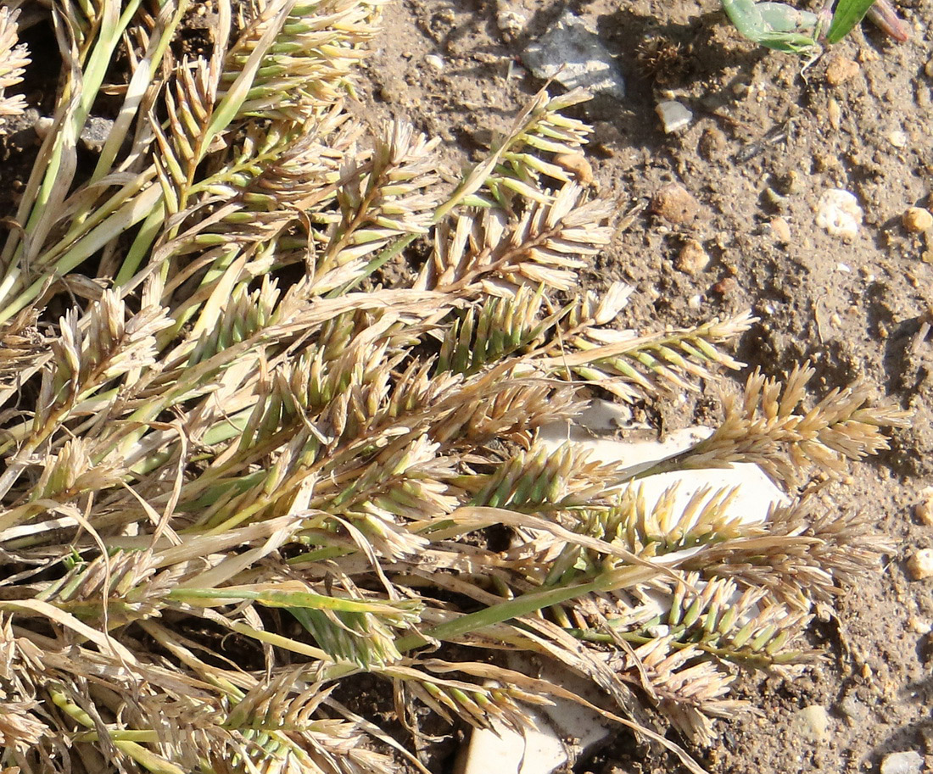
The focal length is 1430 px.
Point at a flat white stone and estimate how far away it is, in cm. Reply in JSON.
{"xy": [574, 58], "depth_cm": 19.6}
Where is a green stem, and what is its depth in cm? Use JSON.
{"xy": [528, 605], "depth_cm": 15.2}
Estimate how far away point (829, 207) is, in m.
0.20
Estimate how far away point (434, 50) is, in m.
0.20
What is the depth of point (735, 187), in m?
0.20
